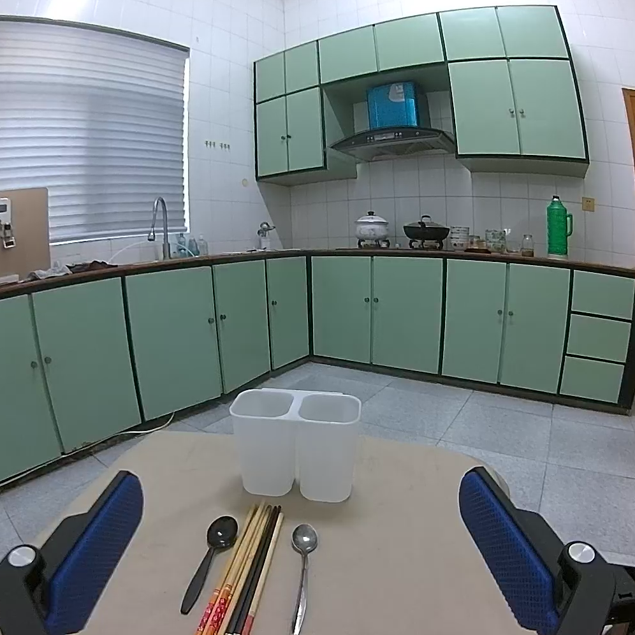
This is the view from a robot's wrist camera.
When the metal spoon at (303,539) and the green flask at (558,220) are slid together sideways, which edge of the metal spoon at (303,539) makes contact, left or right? right
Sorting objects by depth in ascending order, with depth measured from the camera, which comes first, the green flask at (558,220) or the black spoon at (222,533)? the black spoon
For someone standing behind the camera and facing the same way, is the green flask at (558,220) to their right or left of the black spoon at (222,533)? right
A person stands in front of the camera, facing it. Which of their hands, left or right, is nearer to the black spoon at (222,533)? right
